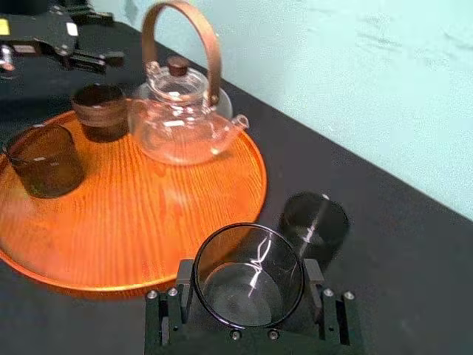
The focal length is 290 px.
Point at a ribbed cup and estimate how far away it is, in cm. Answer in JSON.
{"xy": [100, 112], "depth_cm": 37.8}
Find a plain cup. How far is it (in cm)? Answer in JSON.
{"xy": [45, 158], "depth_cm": 29.7}
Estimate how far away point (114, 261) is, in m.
0.284
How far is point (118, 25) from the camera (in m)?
0.802
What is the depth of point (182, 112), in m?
0.351
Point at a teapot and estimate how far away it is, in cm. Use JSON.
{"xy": [184, 122], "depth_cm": 35.2}
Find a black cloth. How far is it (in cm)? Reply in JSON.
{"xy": [400, 244], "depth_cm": 33.5}
